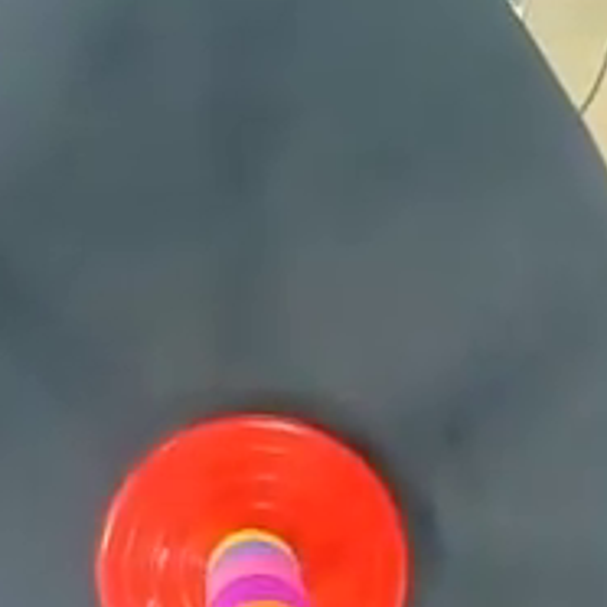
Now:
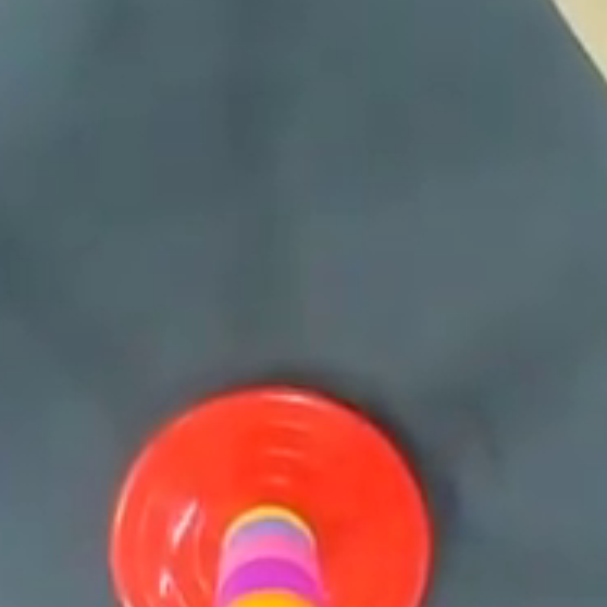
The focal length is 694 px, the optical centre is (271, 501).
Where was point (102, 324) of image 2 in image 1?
[89, 347]
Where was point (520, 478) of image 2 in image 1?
[494, 500]
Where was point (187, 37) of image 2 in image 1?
[177, 65]
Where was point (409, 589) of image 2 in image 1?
out of view
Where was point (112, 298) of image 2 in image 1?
[99, 321]
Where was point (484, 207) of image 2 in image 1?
[462, 239]
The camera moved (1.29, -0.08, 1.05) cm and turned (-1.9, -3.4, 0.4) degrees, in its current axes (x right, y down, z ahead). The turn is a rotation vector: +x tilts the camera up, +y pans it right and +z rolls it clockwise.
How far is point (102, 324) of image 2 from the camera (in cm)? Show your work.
Same point in image 1: (89, 347)
Lens distortion: too large to triangulate
Estimated depth ≈ 37.4 cm
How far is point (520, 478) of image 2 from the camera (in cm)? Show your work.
Same point in image 1: (494, 500)
Lens distortion: too large to triangulate
Estimated depth ≈ 36.7 cm
